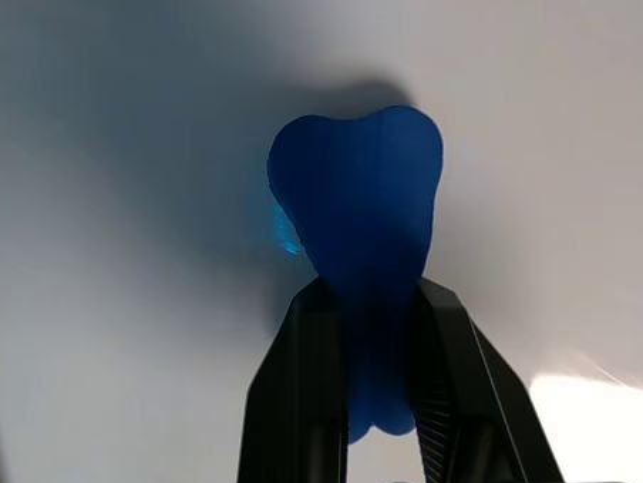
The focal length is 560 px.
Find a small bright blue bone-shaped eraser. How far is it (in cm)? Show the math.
Location: (354, 183)
Endpoints: (350, 119), (385, 431)
Size in the image = sqrt((385 - 350)**2 + (431 - 119)**2) = 314 px
True size ~ 7.4 cm
Distance from the camera = focal length * true size / size in the image = 560 * 7.4 / 314 = 13.2 cm
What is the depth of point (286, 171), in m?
0.121
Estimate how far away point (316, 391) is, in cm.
9.0
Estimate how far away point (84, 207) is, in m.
0.144
